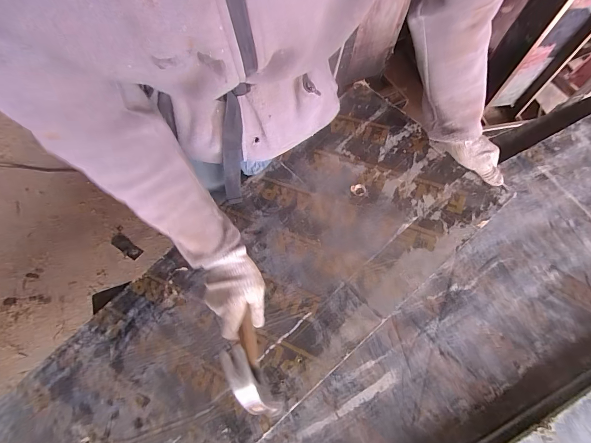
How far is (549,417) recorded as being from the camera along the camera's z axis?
51.4 cm

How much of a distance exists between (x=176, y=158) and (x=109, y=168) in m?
0.083

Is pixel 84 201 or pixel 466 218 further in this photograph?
pixel 84 201

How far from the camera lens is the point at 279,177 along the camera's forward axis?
25.69 inches

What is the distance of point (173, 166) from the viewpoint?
412 millimetres

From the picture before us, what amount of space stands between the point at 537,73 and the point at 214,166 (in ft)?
6.439

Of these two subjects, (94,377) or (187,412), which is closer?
(187,412)

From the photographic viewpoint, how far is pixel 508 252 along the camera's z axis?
672 mm

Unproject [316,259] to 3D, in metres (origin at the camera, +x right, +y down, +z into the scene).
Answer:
(0.041, 0.073, 0.577)

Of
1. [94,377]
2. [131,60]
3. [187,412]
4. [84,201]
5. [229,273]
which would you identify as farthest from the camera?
[84,201]

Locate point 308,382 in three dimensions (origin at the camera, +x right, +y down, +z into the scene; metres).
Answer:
(0.022, 0.274, 0.506)

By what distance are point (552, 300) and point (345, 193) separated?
49.1 centimetres

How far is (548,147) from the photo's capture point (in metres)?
0.779

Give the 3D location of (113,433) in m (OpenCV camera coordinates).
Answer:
(-0.332, 0.385, 0.542)

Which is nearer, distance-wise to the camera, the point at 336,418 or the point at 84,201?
the point at 336,418

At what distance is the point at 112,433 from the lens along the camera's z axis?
542 millimetres

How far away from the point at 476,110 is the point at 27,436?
1008 millimetres

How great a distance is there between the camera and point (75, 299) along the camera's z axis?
1329mm

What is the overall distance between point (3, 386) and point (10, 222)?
859 millimetres

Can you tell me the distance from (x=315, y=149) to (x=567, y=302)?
0.622 metres

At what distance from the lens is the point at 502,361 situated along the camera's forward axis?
22.81 inches

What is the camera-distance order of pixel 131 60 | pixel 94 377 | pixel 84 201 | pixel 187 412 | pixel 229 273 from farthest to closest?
pixel 84 201
pixel 94 377
pixel 187 412
pixel 229 273
pixel 131 60

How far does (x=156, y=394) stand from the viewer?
0.551 meters
